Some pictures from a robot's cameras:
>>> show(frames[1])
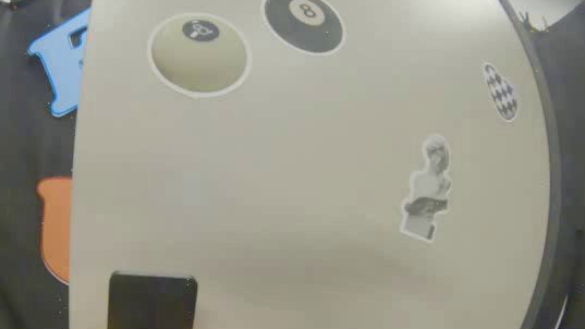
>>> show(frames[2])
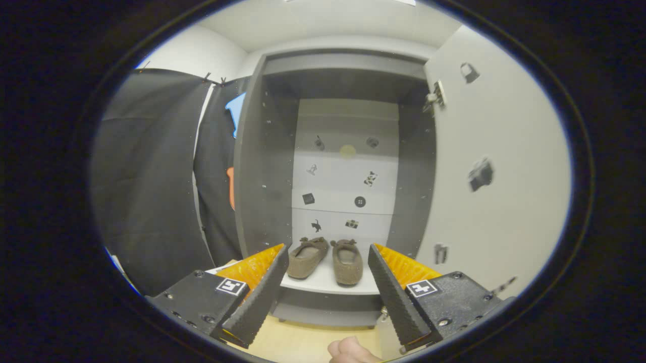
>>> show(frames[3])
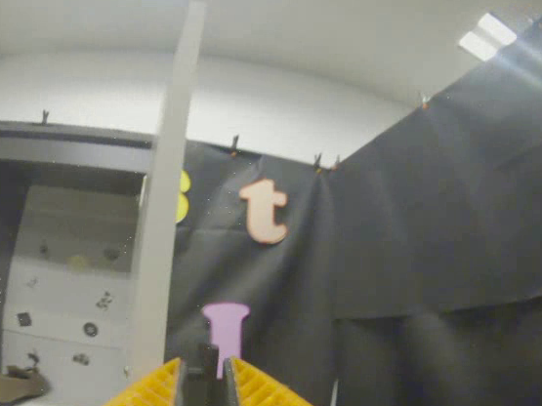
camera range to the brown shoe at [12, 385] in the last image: 14.0 in
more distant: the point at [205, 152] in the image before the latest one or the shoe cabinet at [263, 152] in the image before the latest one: The point at [205, 152] in the image before the latest one
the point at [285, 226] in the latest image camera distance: 45.9 in
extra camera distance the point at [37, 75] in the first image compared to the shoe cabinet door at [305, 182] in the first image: 26.4 in
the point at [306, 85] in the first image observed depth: 8.0 in
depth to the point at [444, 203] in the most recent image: 32.1 in
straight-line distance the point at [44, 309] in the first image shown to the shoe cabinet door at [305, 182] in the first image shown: 39.1 in
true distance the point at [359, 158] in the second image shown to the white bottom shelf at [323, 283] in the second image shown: 17.5 in
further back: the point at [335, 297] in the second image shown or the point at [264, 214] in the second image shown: The point at [335, 297] in the second image shown
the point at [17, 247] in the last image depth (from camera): 24.2 in
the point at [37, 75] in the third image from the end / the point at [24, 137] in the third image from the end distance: 9.4 in
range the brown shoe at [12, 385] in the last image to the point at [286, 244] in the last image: 38.1 in
